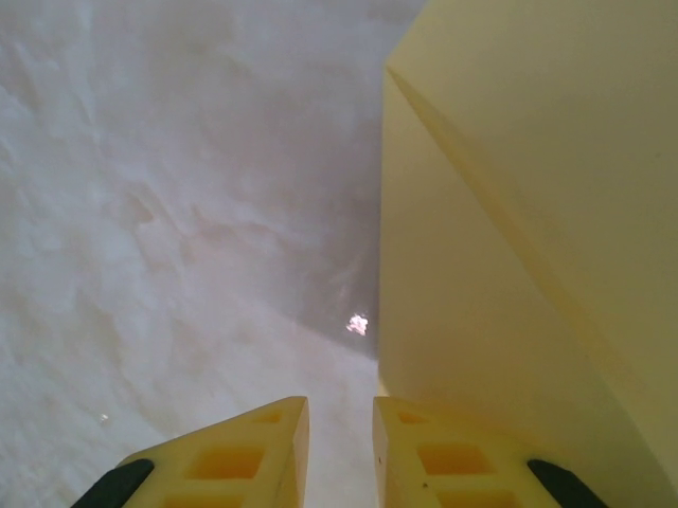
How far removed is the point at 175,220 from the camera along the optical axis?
126 mm

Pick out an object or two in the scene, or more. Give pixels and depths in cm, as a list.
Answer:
- paper (530, 212): 7.9 cm

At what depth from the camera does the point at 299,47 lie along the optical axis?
3.78 inches

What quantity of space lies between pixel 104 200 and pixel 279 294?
0.071m

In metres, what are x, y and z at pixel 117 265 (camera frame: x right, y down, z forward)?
(-0.077, 0.002, 0.144)

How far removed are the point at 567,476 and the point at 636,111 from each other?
0.062m

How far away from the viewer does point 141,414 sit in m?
0.160

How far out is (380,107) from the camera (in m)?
0.092

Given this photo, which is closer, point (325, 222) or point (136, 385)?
point (325, 222)

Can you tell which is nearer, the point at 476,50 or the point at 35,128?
the point at 476,50

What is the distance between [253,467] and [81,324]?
12.7cm

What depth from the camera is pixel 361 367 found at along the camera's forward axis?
112mm

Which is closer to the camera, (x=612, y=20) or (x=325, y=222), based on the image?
(x=612, y=20)

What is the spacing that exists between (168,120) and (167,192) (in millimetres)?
21

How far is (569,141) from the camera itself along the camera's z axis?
79 mm

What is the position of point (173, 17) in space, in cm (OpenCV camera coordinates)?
(-4.4, -6.3, 10.8)

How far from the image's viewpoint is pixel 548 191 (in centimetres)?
7.7

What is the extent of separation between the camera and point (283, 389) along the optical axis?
0.412ft
